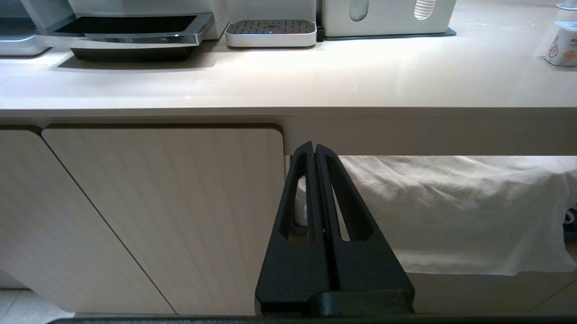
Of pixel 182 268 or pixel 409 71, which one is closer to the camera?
pixel 409 71

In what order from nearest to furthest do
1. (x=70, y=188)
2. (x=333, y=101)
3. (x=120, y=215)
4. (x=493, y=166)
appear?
(x=333, y=101) → (x=70, y=188) → (x=120, y=215) → (x=493, y=166)

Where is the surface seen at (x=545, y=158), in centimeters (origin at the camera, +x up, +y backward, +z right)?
(1.8, -74.2, 65.4)

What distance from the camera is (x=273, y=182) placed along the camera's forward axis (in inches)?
21.51

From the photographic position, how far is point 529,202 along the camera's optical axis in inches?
28.97

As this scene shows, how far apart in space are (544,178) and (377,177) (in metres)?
0.40

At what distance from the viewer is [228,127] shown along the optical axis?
46.4 cm

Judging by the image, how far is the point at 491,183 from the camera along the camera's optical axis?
2.443 ft

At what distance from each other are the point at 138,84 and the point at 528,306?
4.134ft

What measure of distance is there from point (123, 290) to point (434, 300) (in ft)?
3.28

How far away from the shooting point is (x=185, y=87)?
49.4cm

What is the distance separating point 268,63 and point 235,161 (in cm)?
20.2

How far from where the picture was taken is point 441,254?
795 millimetres

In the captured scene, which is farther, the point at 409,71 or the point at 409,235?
the point at 409,235

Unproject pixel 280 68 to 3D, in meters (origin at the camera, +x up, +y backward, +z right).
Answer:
(0.178, -0.538, -0.017)

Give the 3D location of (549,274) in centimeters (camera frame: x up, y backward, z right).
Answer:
(-30.4, -80.8, 72.3)

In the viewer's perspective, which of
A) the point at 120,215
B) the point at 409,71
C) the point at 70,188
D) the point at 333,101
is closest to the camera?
the point at 333,101

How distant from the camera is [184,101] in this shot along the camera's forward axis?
45.8 centimetres

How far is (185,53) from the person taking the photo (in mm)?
562

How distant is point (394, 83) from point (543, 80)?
10.02 inches

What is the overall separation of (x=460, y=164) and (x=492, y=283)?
1.238 ft

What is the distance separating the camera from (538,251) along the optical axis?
76.3cm

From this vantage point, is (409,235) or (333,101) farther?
(409,235)
